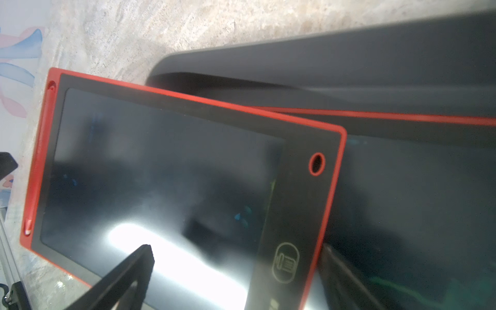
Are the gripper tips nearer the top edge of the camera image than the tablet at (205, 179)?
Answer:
no
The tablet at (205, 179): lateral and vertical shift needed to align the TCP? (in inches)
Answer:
0.7 inches to the left, 1.2 inches up
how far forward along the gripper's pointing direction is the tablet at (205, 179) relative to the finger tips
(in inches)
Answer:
roughly 0.8 inches
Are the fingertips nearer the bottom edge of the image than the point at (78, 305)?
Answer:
no
